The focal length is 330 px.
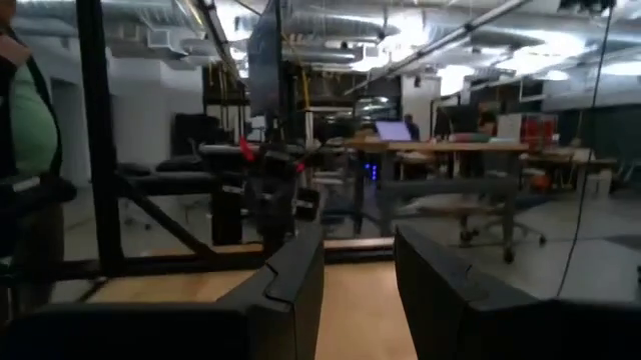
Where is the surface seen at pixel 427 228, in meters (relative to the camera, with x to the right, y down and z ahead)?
(1.110, 0.493, 3.448)

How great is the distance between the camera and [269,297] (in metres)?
0.06

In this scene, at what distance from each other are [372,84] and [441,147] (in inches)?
133.26

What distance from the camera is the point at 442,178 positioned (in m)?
2.52

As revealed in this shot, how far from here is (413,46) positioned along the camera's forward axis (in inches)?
194.26

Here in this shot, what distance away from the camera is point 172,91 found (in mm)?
5024

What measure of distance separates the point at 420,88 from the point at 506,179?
120.60 inches

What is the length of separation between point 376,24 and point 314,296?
16.659 ft

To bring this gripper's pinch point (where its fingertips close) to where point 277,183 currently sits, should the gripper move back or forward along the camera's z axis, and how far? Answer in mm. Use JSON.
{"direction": "forward", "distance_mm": 501}

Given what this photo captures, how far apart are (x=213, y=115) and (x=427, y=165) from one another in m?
3.62

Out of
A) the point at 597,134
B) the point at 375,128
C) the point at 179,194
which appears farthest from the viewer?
the point at 597,134

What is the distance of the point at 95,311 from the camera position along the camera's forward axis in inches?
1.41

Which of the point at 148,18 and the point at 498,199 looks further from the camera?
the point at 148,18

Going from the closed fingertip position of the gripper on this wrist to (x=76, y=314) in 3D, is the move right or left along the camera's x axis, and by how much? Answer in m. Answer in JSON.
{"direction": "left", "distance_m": 0.038}

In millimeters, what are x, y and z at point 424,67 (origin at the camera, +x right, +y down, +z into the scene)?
(1668, -1887, 5321)

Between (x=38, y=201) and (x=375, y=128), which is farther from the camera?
(x=375, y=128)

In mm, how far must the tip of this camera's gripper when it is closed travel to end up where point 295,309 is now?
50

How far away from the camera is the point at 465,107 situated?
13.089 ft

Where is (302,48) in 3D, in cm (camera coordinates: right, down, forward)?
(-32.3, -219.7, 532.1)

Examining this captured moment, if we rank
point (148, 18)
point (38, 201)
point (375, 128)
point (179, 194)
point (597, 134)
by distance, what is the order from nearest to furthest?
point (38, 201) → point (179, 194) → point (375, 128) → point (148, 18) → point (597, 134)

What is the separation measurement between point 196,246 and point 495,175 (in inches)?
105.16

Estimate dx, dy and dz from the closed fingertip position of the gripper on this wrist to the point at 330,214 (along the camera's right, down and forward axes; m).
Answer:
(0.047, 0.236, 2.447)

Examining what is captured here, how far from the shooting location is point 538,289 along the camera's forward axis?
2162 millimetres

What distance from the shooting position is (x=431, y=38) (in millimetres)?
4622

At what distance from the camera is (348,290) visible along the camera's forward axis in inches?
26.06

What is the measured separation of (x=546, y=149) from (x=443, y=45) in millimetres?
2395

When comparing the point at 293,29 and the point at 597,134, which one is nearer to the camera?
the point at 293,29
